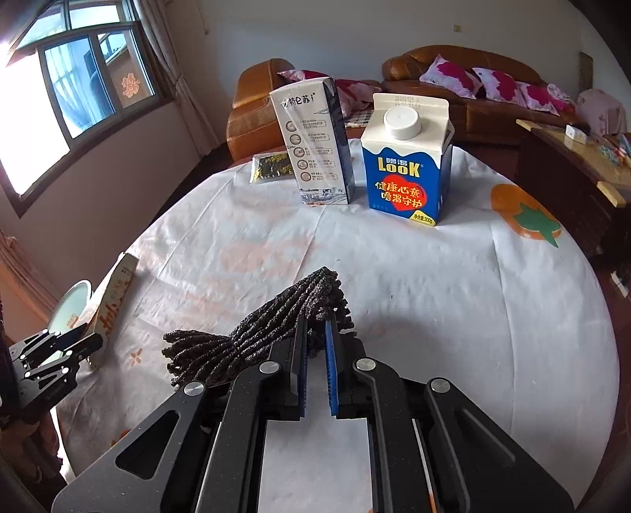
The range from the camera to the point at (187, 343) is 12.2 cm.
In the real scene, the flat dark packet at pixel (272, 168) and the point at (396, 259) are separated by 21.6 cm, point to point.
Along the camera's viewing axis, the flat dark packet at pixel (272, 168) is 31.5 cm out.
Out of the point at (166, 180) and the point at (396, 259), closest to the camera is the point at (396, 259).
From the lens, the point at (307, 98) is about 17.9 cm away.
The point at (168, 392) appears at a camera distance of 14.5 cm.
